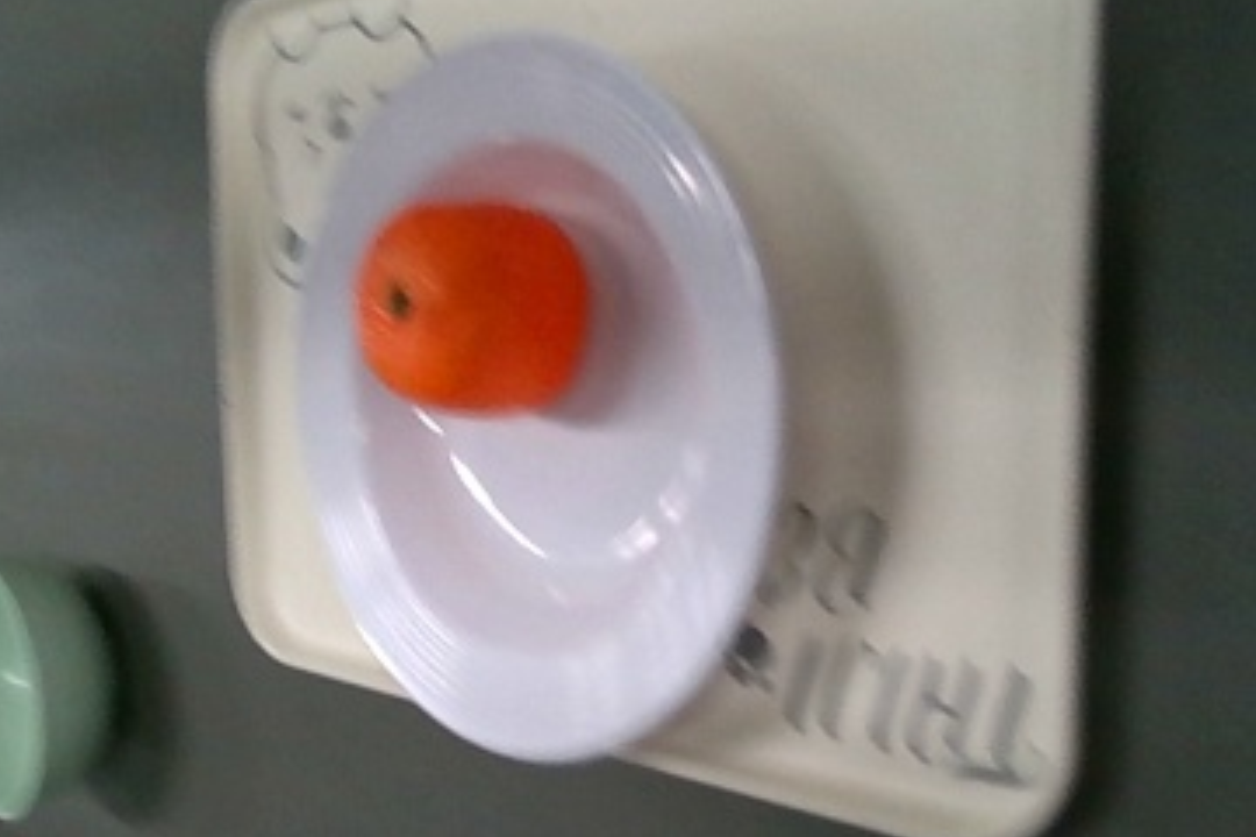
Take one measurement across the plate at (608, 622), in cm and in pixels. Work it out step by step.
Real span ≈ 23.8 cm
Edges: (484, 43), (598, 756)
Span in the image = √((598 − 484)² + (756 − 43)²) = 722 px
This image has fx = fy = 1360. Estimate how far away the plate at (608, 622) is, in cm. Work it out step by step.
Distance = focal length × real span / span in the image = 1360 × 23.8 / 722 = 44.8 cm
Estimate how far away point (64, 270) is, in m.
0.68
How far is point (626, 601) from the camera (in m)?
0.43
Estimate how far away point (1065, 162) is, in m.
0.32
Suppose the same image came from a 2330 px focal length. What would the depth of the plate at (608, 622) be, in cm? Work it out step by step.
Distance = focal length × real span / span in the image = 2330 × 23.8 / 722 = 76.8 cm
